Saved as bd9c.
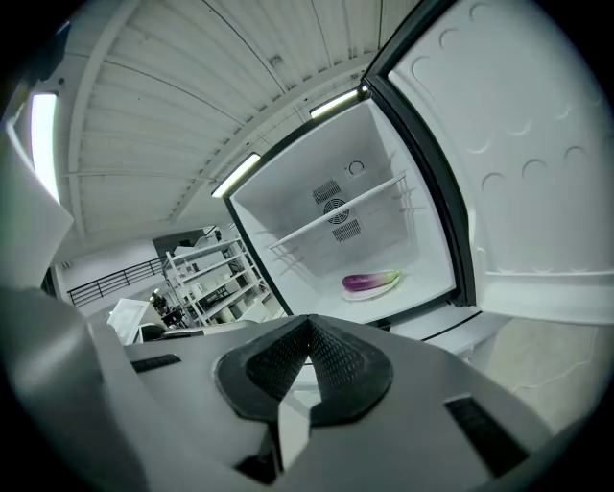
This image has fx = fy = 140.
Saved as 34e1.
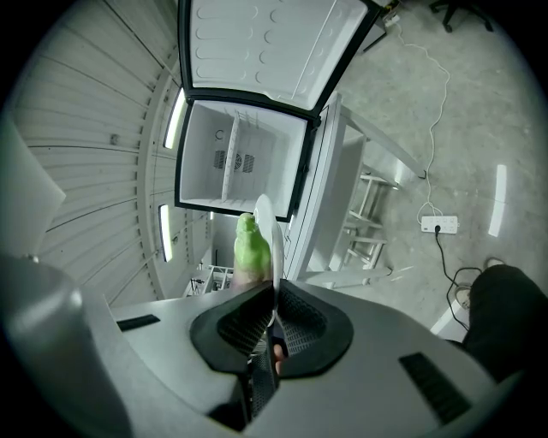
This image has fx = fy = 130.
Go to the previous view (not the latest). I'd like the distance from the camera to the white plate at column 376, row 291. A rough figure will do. Roughly 359 millimeters.
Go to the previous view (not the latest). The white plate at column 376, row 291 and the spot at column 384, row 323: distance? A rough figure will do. Around 86 millimeters, point to point.
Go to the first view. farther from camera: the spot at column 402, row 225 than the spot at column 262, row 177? Yes
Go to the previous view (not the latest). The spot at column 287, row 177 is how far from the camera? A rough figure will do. About 365 millimeters from the camera.
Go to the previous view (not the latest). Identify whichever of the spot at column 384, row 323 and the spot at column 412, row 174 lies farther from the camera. I'd go with the spot at column 384, row 323.
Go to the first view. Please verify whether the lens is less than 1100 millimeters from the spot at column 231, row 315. No
